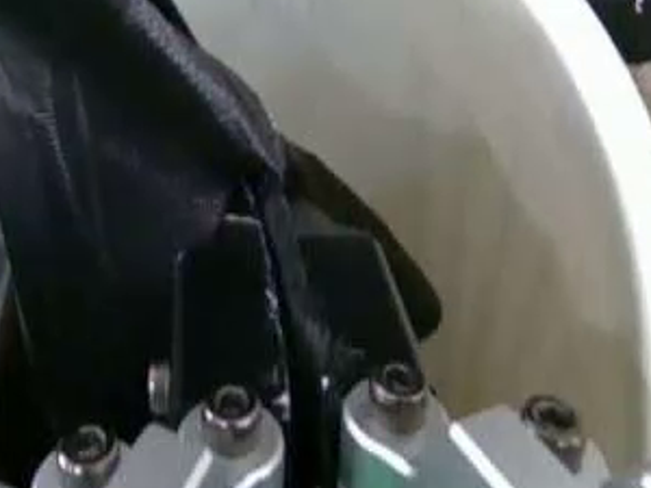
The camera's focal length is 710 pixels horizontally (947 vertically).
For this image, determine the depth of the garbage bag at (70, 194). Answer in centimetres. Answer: 13 cm from the camera.
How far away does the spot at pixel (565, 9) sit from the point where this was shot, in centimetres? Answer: It's roughly 18 cm from the lens.
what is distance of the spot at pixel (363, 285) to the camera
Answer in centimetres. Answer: Somewhere near 11 cm.
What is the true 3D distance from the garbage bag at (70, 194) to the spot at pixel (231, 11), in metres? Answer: About 0.14 m apart.
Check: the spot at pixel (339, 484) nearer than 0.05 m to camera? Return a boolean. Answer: false
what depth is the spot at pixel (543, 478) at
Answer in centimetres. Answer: 8 cm, roughly.
